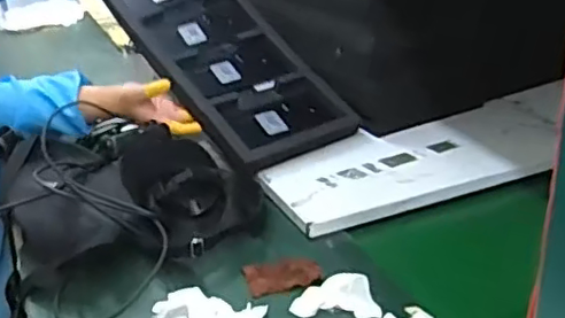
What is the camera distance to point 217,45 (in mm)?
1149

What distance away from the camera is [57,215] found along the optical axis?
0.83m

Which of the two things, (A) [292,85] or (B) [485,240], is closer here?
(B) [485,240]

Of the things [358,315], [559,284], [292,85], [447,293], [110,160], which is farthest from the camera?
[292,85]

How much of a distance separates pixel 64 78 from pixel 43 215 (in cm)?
31.1

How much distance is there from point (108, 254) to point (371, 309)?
1.044ft

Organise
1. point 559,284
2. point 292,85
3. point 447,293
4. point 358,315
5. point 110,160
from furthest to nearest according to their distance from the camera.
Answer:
point 292,85 → point 110,160 → point 447,293 → point 358,315 → point 559,284

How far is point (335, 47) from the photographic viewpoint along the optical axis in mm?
1106

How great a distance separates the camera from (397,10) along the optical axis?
1.26m

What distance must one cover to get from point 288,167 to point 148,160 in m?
0.20

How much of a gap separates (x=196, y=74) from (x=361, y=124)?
0.27 m

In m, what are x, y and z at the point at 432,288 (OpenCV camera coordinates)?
(0.176, 0.154, 0.867)

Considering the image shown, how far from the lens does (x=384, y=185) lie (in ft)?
3.13

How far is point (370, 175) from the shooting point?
0.98 metres

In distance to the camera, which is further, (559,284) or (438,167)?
(438,167)

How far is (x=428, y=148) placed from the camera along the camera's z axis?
1.04 m

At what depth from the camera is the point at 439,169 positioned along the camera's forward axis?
988mm

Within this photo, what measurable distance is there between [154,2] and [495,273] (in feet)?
2.29

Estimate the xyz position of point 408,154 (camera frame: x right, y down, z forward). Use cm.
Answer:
(18.0, -0.9, 103.1)

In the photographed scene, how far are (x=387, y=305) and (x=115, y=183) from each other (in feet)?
1.30

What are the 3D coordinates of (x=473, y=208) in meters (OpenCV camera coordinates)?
(0.253, 0.063, 0.964)

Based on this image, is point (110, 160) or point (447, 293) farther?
point (110, 160)

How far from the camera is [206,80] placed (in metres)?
1.08
